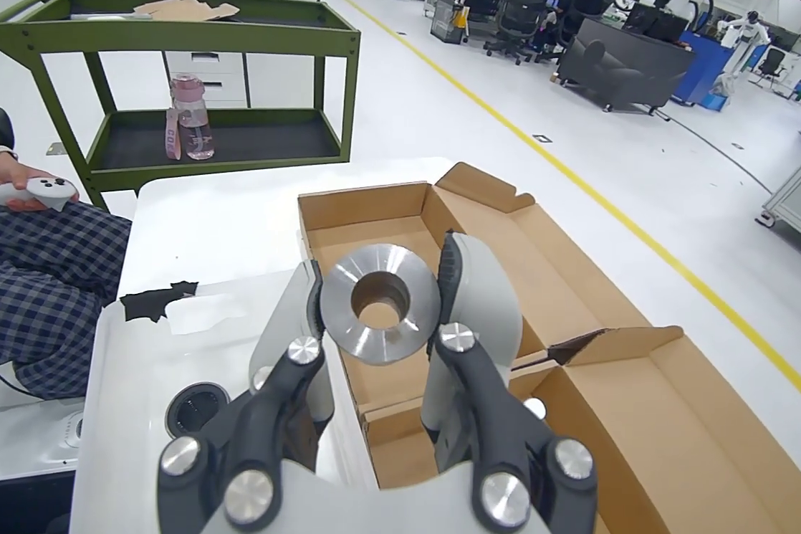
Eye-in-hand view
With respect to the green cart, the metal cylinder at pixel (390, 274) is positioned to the right in the frame.
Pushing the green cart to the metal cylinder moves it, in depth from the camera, closer
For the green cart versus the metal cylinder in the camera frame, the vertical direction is up.
